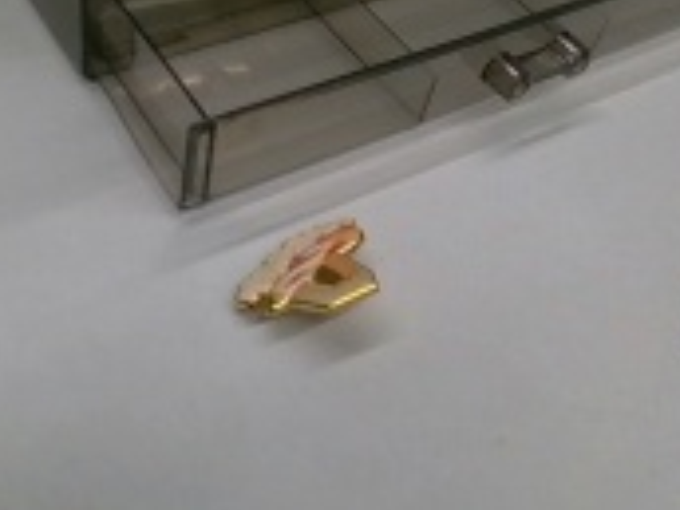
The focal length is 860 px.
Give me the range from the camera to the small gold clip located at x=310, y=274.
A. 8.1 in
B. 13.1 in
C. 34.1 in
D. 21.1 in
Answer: A
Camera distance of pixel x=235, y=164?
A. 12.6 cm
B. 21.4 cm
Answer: B
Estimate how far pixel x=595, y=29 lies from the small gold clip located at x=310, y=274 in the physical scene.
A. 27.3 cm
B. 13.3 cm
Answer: B
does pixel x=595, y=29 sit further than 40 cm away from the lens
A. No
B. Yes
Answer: A
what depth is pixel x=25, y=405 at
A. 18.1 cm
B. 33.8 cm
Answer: A
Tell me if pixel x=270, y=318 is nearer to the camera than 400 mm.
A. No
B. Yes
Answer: B
